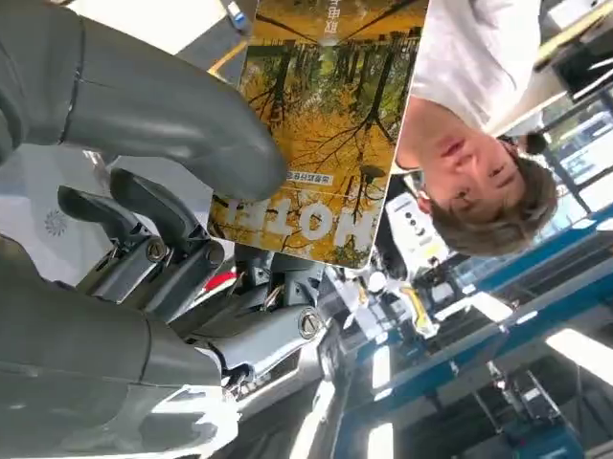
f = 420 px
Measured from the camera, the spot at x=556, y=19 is 2.27m away.
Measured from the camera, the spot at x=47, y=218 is 1.32m away.
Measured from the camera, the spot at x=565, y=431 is 1.80m away.
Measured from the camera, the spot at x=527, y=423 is 1.94m away.
